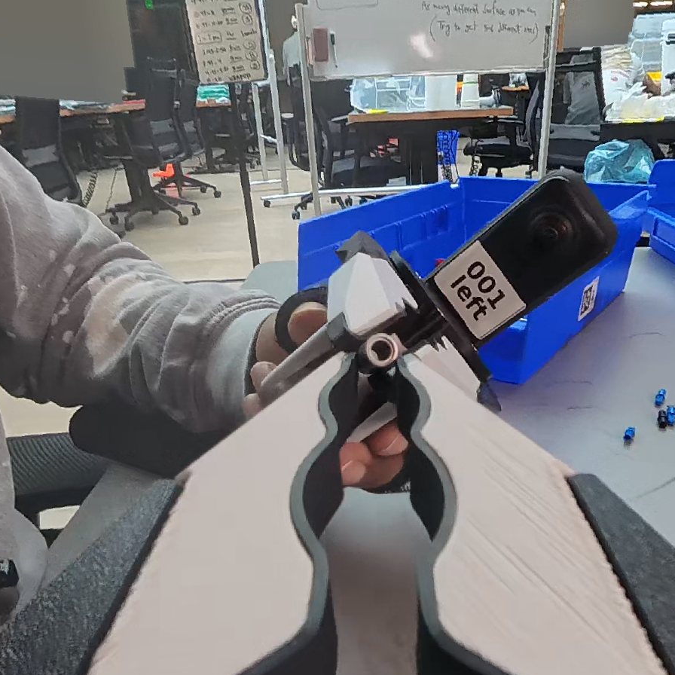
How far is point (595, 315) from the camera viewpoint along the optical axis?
546 millimetres

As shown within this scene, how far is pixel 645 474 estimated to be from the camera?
0.32 m

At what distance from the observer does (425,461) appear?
0.323ft

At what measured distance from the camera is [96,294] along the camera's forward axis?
40.8 centimetres

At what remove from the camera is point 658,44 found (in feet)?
14.45

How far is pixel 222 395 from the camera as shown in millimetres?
340

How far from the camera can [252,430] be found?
0.11 m

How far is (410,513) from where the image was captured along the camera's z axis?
0.31m

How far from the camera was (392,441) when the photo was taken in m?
0.24

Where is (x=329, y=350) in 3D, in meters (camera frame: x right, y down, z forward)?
(-0.001, 0.007, 0.198)

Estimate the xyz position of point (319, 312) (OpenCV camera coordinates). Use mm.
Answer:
(-6, -7, 265)

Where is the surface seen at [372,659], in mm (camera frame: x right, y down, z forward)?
(15, 129, 224)
